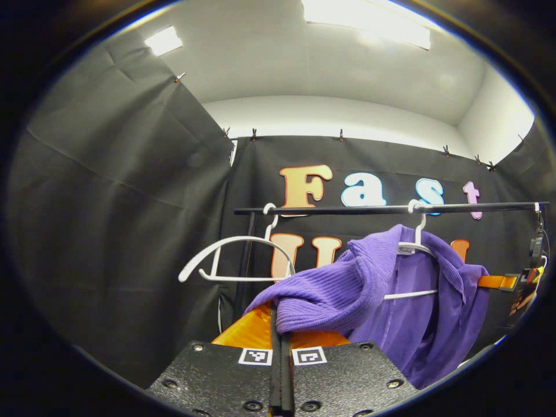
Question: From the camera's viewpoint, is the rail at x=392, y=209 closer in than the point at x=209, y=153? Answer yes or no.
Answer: Yes

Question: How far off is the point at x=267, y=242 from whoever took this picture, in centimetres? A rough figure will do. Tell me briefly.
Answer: The point at x=267, y=242 has a depth from the camera of 37 cm.

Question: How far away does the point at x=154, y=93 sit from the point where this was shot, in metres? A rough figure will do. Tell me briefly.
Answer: From the lens, the point at x=154, y=93 is about 0.48 m away.

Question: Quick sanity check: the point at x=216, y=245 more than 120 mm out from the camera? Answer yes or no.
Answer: Yes

